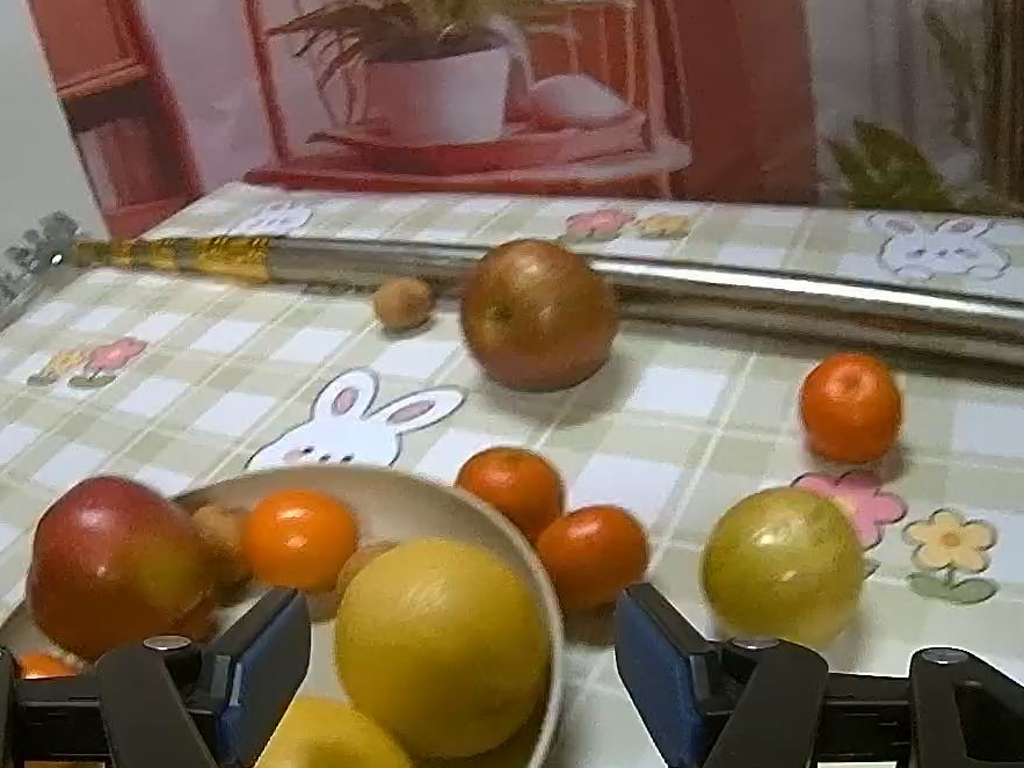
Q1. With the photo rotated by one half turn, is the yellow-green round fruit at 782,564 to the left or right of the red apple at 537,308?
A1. left

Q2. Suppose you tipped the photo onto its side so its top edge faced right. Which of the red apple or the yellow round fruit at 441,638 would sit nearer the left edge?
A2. the yellow round fruit

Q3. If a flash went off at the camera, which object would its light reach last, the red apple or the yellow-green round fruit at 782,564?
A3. the red apple

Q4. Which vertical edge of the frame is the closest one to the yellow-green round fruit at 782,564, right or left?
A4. right

